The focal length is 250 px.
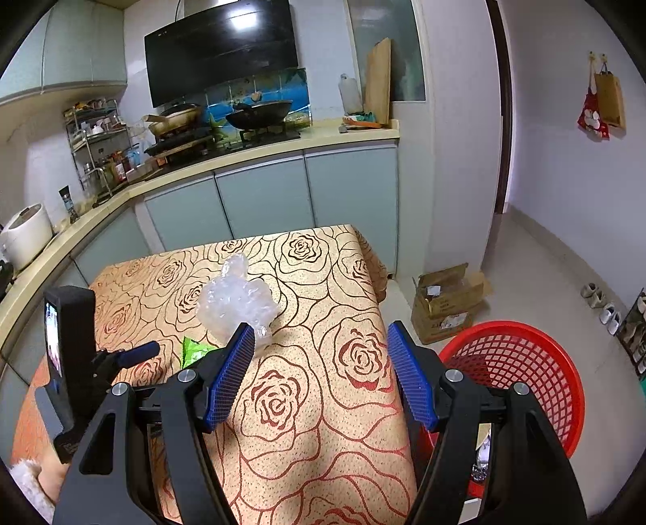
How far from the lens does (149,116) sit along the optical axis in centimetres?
65.1

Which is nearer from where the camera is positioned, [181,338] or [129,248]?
[181,338]

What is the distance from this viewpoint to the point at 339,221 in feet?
3.46

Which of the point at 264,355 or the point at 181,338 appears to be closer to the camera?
the point at 264,355

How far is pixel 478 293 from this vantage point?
0.83 metres

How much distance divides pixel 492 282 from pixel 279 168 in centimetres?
125.0

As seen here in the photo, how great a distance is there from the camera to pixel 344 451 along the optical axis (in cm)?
15.8

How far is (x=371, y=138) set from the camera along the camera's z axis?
0.87 metres

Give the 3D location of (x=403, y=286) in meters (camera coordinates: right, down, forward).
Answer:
(0.413, 0.106, 1.197)

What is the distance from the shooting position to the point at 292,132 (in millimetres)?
1043

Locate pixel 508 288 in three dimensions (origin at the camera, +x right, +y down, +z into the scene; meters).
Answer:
(1.048, 0.130, 1.101)

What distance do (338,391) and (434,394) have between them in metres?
0.16

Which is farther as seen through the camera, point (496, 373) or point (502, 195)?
point (502, 195)

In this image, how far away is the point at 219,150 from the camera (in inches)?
38.01

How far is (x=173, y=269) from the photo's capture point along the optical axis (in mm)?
414

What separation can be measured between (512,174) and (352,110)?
1553 mm

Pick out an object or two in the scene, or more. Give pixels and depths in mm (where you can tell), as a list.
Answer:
- wrapper (192, 349): 237 mm
- red mesh basket (521, 376)
- cardboard box (448, 299): 836 mm
- bag (238, 299): 231 mm

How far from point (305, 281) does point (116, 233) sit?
90.8 centimetres
